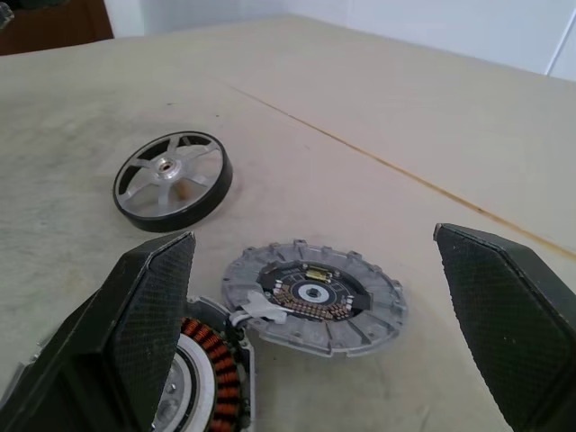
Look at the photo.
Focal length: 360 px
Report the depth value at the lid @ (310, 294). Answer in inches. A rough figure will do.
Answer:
That's 7 inches.
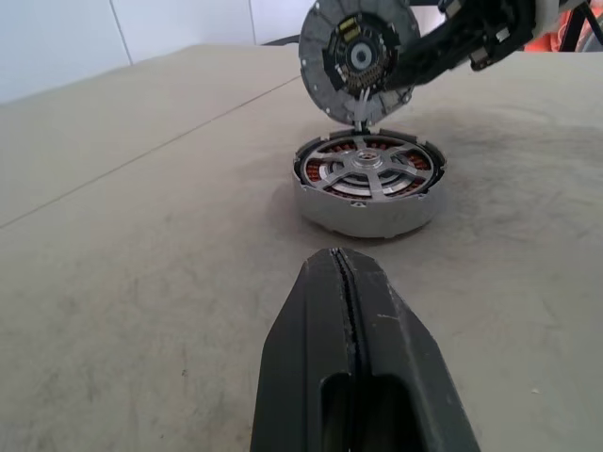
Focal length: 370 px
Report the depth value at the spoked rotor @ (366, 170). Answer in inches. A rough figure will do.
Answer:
That's 8 inches.
